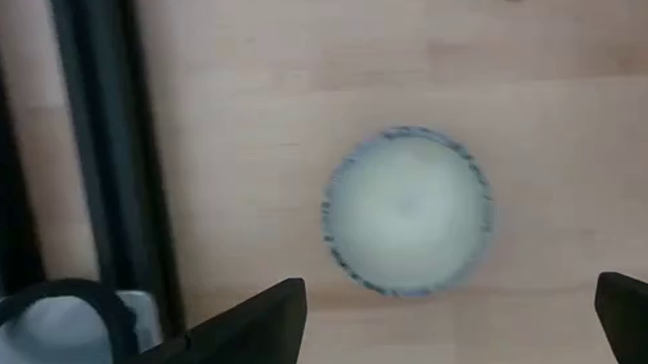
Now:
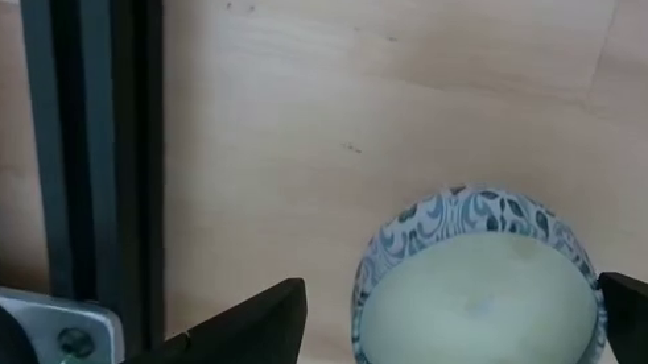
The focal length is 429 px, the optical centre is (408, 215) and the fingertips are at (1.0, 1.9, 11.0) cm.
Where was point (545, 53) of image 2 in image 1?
[393, 52]
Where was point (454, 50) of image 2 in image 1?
[338, 64]
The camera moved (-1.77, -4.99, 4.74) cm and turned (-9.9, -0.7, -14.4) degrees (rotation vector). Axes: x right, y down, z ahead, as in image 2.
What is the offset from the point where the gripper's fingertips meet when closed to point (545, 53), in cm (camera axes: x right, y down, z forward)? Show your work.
Same point in image 1: (393, 52)
Lens distortion: small
Corrected for the turn = (393, 52) rotated by (9.9, 0.7, 14.4) degrees = (452, -37)
Disparity in x = 452 - 545 = -93 px
Pixels from centre = 452 - 408 = 44 px
Depth = (focal length × move right - pixels from centre × move ahead) / disparity = (429 × (-1.77) - 44 × 4.74) / (-93) = (-759.33 - 208.56) / (-93) = -967.89 / (-93) = 10.4 cm
Right of the camera = (x - centre x) × depth / focal length = (545 - 408) × 10.4 / 429 = 3.3 cm
Down from the camera = (y - centre y) × depth / focal length = (53 - 215) × 10.4 / 429 = -3.9 cm
From the fingertips = (right, down, depth) - fingertips = (3.3, -3.9, 10.4) - (1.0, 1.9, 11.0) = (2.3, -5.8, -0.6) cm
Is that point where the fingertips would close? no
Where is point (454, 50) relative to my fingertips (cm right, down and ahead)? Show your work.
Same point in image 1: (338, 64)
Lens distortion: small
Corrected for the turn = (338, 64) rotated by (9.9, 0.7, 14.4) degrees = (390, -38)
Disparity in y = -38 - 50 = -88 px
Pixels from centre = -38 - 215 = -253 px
Depth = (focal length × move down - pixels from centre × move ahead) / disparity = (429 × (-4.99) - (-253) × 4.74) / (-88) = (-2140.71 - (-1199.22)) / (-88) = -941.49 / (-88) = 10.7 cm
Right of the camera = (x - centre x) × depth / focal length = (454 - 408) × 10.7 / 429 = 1.1 cm
Down from the camera = (y - centre y) × depth / focal length = (50 - 215) × 10.7 / 429 = -4.1 cm
From the fingertips = (right, down, depth) - fingertips = (1.1, -4.1, 10.7) - (1.0, 1.9, 11.0) = (0.1, -6.0, -0.3) cm
Is that point where the fingertips would close? no
